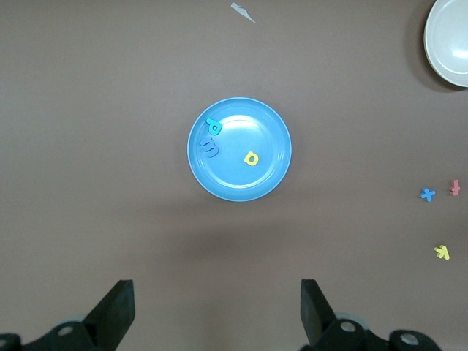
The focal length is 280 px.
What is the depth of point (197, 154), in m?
0.544
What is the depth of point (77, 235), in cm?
57.3
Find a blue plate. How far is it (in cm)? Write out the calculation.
Pixel: (239, 149)
Opposite edges: (202, 112), (276, 186)
Size in the image = √((276 − 202)² + (186 − 112)²) = 105 px
Actual size ≈ 19.8 cm
Distance from the camera = focal length × actual size / size in the image = 280 × 19.8 / 105 = 52.8 cm
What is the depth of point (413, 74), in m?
0.550
